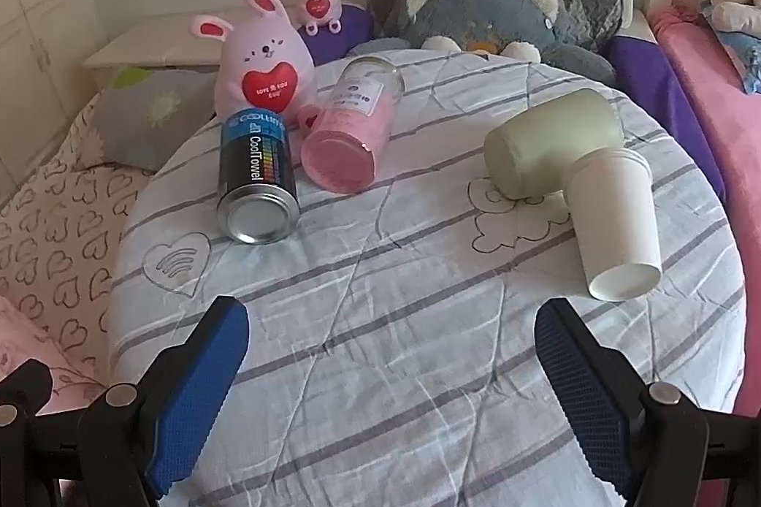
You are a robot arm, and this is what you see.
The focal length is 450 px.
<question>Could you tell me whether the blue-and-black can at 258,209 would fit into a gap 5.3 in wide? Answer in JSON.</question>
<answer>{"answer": true}</answer>
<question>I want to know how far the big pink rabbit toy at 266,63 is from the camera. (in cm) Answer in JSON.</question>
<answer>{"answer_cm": 42.4}</answer>
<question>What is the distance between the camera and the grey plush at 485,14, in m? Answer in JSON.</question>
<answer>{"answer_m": 0.955}</answer>
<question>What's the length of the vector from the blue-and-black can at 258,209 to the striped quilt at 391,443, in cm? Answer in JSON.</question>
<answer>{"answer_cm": 18.9}</answer>
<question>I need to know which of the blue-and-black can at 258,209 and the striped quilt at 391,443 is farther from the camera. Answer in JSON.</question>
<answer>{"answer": "blue-and-black can"}</answer>
